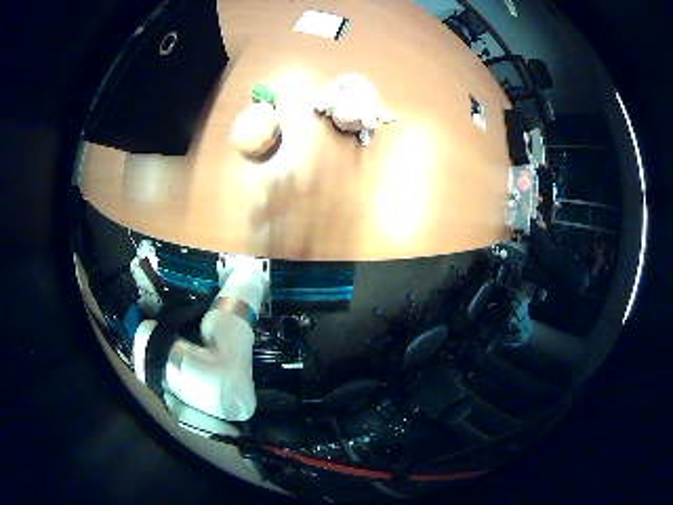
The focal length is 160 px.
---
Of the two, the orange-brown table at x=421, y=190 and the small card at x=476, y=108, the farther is the small card.
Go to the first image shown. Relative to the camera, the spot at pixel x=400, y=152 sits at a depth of 411mm.
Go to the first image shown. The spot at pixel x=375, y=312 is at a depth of 1345mm.
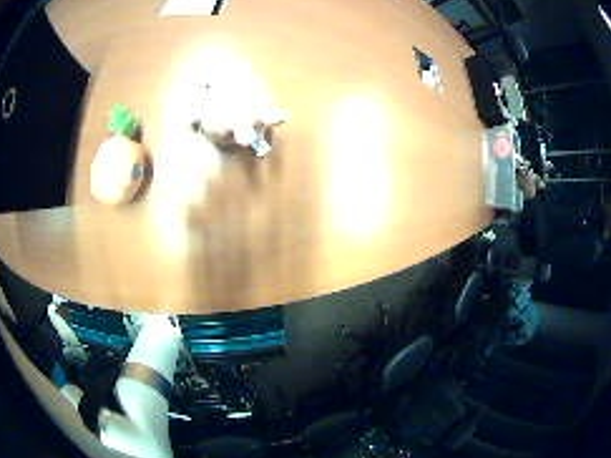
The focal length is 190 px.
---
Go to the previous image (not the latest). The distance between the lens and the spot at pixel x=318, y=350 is 1223mm.
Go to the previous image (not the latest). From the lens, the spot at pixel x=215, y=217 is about 263mm away.
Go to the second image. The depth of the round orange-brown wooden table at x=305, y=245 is 380mm.
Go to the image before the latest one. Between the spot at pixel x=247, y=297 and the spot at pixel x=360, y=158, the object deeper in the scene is the spot at pixel x=360, y=158.
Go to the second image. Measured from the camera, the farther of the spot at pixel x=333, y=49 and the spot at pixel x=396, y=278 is the spot at pixel x=396, y=278.
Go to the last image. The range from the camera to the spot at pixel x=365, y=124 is 385mm.
